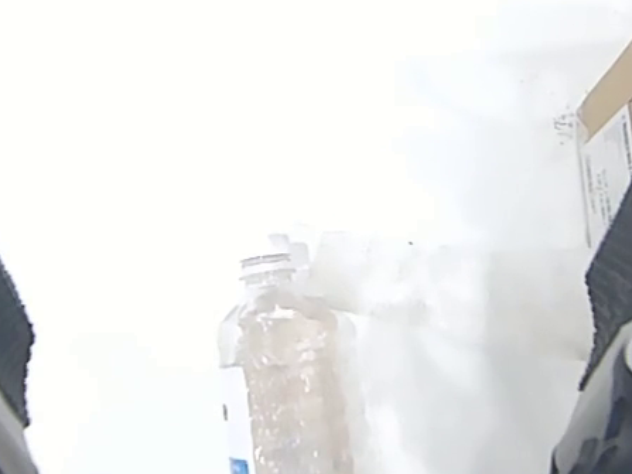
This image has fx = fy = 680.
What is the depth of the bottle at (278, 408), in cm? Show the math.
Actual size ~ 6.6 cm
Edges: (228, 417), (345, 397)
Size in the image = sqrt((345 - 228)**2 + (417 - 397)**2) = 119 px
Depth = focal length * actual size / size in the image = 680 * 6.6 / 119 = 37.7 cm
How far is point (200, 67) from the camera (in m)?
0.44
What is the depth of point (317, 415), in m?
0.38
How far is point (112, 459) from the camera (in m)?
0.39
